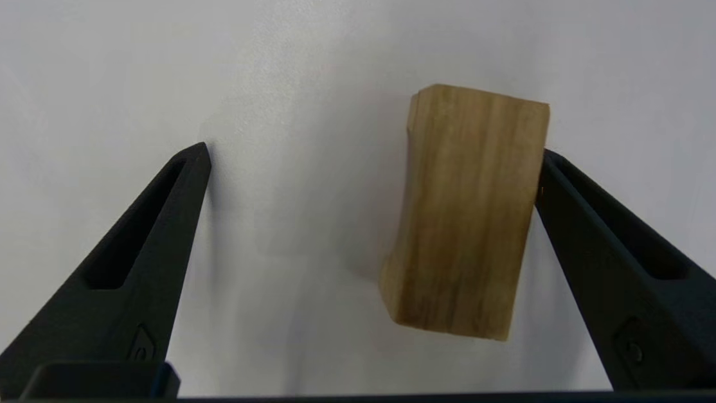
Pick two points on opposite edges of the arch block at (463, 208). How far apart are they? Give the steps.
True size ~ 5.8 cm
Edges: (442, 332), (484, 91)
Size in the image = sqrt((484 - 442)**2 + (332 - 91)**2) = 245 px
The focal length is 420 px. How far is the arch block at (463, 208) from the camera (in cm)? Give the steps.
Depth = focal length * true size / size in the image = 420 * 5.8 / 245 = 9.9 cm
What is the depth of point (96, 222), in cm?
11.5
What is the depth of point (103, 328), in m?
0.07
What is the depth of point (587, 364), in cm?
12.7
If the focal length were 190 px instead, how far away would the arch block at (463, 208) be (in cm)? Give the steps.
Depth = focal length * true size / size in the image = 190 * 5.8 / 245 = 4.5 cm
